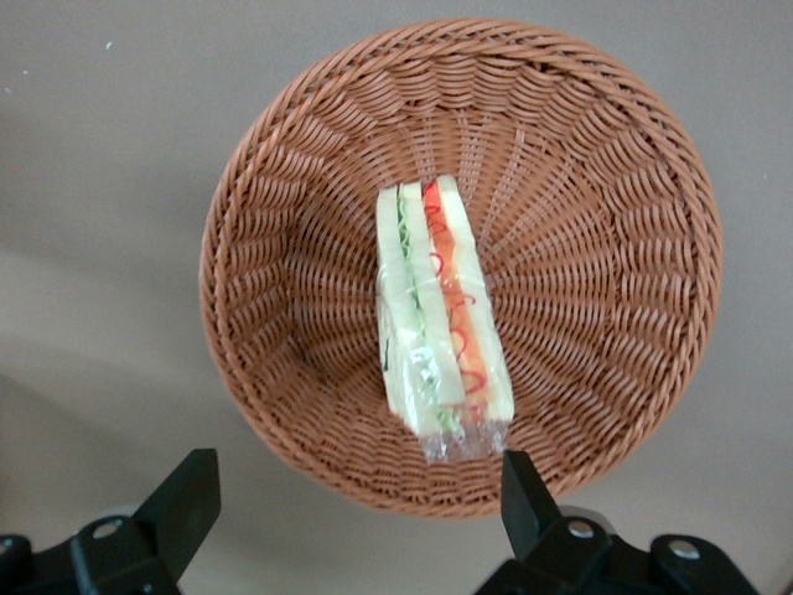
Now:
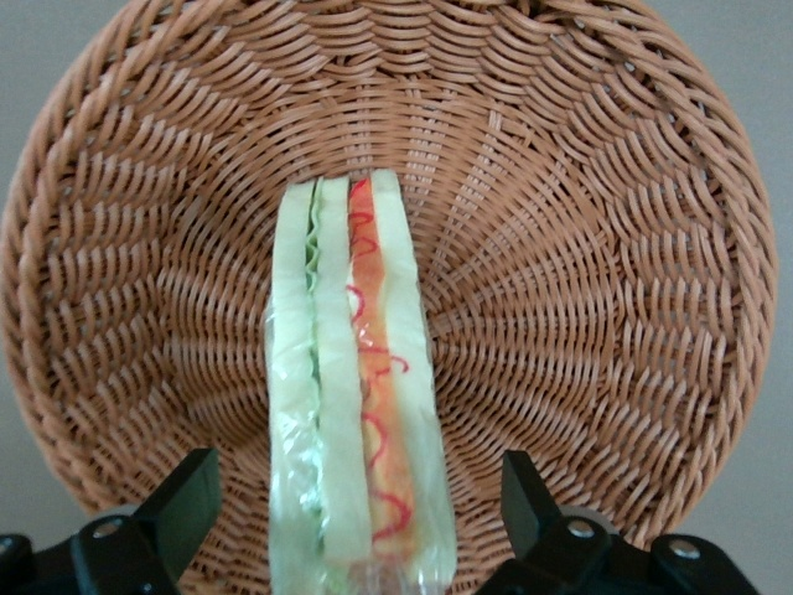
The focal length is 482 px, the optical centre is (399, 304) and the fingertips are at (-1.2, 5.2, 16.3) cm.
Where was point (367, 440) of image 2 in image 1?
[455, 343]
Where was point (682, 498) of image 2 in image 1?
[667, 395]
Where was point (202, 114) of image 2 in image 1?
[321, 146]
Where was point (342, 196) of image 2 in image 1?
[418, 195]
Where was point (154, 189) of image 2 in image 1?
[287, 198]
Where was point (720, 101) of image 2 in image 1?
[671, 118]
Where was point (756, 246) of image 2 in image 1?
[703, 212]
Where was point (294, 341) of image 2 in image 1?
[402, 288]
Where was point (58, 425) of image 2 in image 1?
[235, 359]
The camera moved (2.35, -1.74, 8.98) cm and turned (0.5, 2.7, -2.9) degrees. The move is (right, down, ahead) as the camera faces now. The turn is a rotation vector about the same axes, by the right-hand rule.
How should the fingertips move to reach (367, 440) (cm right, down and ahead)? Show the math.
Match in image 1: (455, 343)
Lens distortion: small
With the camera's turn undone = (455, 343) rotated by (-0.5, -2.7, 2.9) degrees = (430, 349)
Parallax in y = 349 - 440 = -91 px
Pixels from centre = 349 - 304 = 45 px
Depth = (focal length * move down - pixels from centre * move ahead) / parallax = (482 * (-1.74) - 45 * 8.98) / (-91) = (-838.68 - 404.1) / (-91) = -1242.78 / (-91) = 13.7 cm
Right of the camera = (x - centre x) * depth / focal length = (367 - 399) * 13.7 / 482 = -0.9 cm
Down from the camera = (y - centre y) * depth / focal length = (440 - 304) * 13.7 / 482 = 3.9 cm
Offset = (right, down, depth) - fingertips = (-0.9, 3.9, 13.7) - (-1.2, 5.2, 16.3) = (0.3, -1.3, -2.6) cm
Between the fingers? no
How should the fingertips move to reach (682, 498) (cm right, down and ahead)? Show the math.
Match in image 1: (667, 395)
Lens distortion: small
With the camera's turn undone = (667, 395) rotated by (-0.5, -2.7, 2.9) degrees = (634, 410)
Parallax in y = 410 - 498 = -88 px
Pixels from centre = 410 - 304 = 106 px
Depth = (focal length * move down - pixels from centre * move ahead) / parallax = (482 * (-1.74) - 106 * 8.98) / (-88) = (-838.68 - 951.88) / (-88) = -1790.56 / (-88) = 20.3 cm
Right of the camera ≈ 12.0 cm
Down from the camera ≈ 8.3 cm
Offset = (right, down, depth) - fingertips = (12.0, 8.3, 20.3) - (-1.2, 5.2, 16.3) = (13.2, 3.1, 4.0) cm
Between the fingers? no
